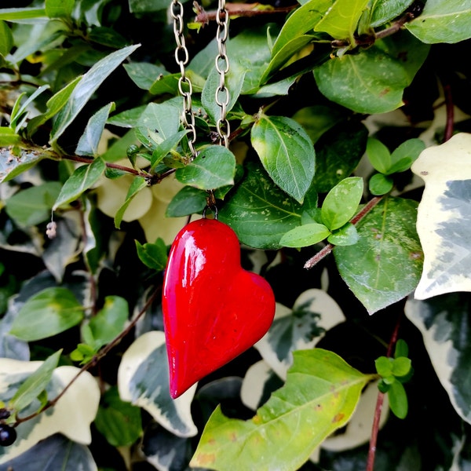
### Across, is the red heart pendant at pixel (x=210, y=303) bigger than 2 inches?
no

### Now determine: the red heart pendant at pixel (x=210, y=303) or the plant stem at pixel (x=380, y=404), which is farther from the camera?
plant stem

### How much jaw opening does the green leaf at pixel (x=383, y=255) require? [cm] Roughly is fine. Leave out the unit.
3

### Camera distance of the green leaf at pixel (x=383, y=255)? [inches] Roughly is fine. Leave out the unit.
8

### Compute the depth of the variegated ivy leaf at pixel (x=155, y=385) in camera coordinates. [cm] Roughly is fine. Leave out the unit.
26

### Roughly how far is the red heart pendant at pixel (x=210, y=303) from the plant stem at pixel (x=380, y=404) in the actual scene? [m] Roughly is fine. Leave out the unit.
0.08

